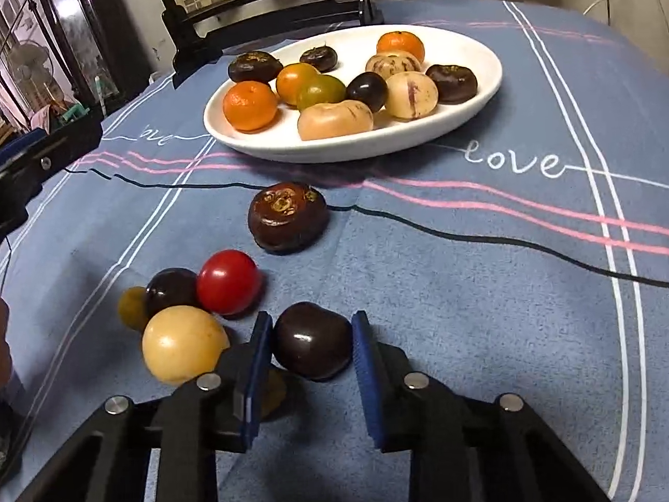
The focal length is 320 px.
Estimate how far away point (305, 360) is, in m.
0.11
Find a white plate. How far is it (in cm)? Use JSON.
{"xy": [279, 144], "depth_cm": 17.2}
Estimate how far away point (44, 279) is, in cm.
22.7
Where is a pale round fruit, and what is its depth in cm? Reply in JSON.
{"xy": [184, 340], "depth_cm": 11.5}
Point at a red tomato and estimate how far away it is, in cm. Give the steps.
Position in the image: (230, 277)
Edge pixels: (201, 269), (256, 296)
Apparent size = sqrt((256 - 201)^2 + (296 - 269)^2) = 61 px
Physical size: about 2.9 cm
Depth = focal length * physical size / apparent size = 320 * 2.9 / 61 = 15.2 cm
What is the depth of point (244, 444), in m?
0.07
